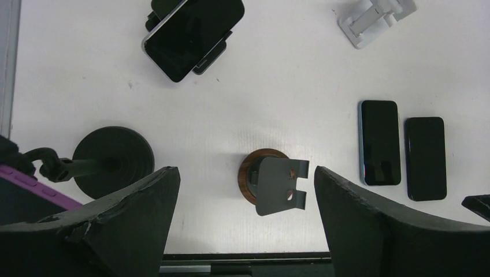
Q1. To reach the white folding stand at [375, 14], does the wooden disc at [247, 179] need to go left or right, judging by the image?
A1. Right.

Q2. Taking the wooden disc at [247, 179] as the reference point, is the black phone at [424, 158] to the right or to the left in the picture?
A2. Right.

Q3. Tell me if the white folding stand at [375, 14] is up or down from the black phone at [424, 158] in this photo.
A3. Up.

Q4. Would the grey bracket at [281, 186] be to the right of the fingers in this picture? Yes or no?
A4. Yes.

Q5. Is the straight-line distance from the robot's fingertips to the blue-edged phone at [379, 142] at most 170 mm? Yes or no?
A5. No.

